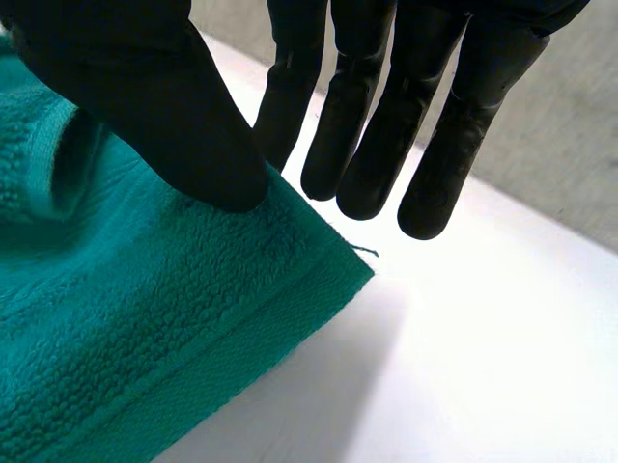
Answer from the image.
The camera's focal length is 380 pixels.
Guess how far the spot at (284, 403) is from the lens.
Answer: 26.5cm
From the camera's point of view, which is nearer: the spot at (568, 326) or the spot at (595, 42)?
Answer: The spot at (568, 326)
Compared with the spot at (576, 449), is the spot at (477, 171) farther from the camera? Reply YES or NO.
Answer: YES
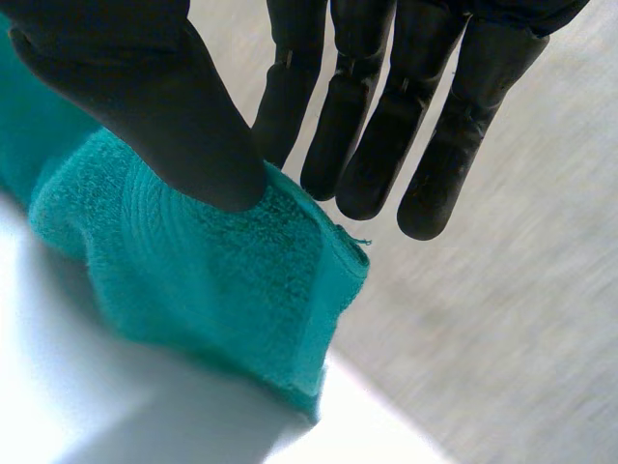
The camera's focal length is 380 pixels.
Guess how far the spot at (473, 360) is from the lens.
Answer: 57.1cm
